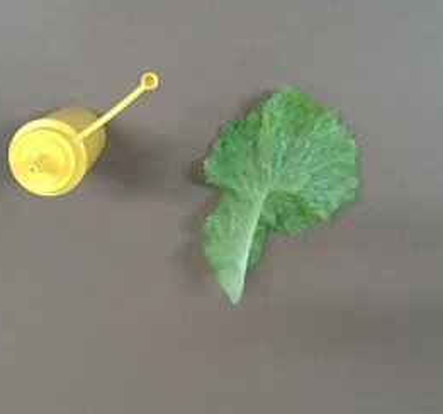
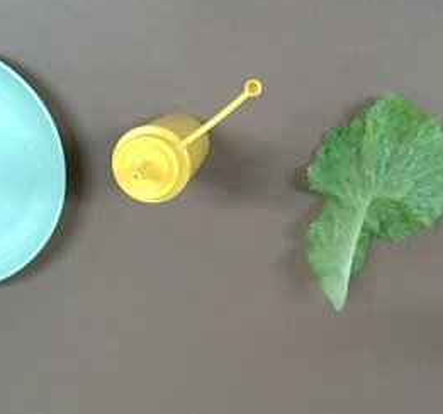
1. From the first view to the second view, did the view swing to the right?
No.
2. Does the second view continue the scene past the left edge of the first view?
Yes.
